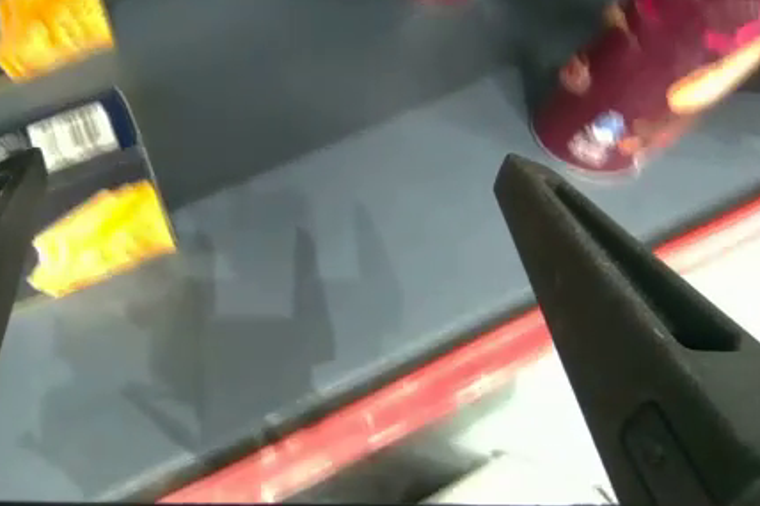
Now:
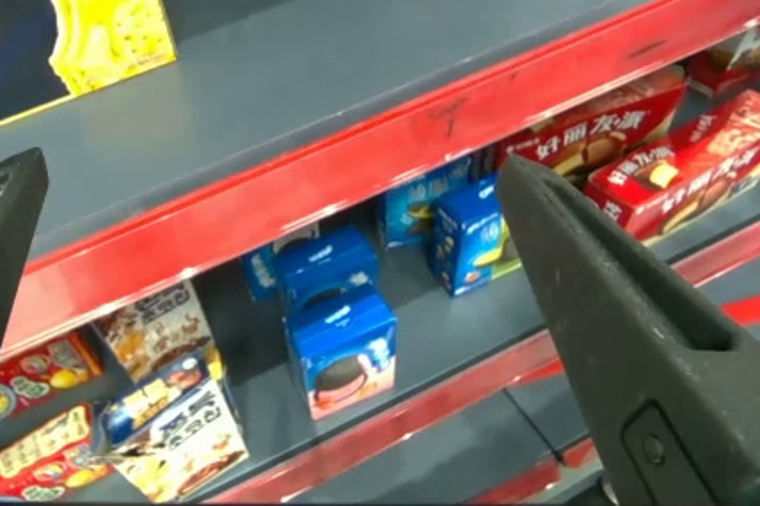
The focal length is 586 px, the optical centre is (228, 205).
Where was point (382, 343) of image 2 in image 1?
hidden
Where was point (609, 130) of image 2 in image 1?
hidden
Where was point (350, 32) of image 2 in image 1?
[372, 233]
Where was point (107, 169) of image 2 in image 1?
[100, 433]
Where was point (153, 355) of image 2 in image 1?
hidden
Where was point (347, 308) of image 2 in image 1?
hidden
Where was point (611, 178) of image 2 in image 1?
hidden
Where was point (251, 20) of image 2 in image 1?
[256, 185]
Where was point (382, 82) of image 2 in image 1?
[406, 332]
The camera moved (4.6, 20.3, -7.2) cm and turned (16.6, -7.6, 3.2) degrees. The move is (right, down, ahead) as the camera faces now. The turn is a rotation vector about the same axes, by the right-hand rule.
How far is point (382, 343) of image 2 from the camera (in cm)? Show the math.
Match in image 1: hidden, so can't triangulate
Depth by eye ≈ 55.3 cm
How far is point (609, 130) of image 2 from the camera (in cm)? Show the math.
Match in image 1: hidden, so can't triangulate
Depth by eye ≈ 69.3 cm
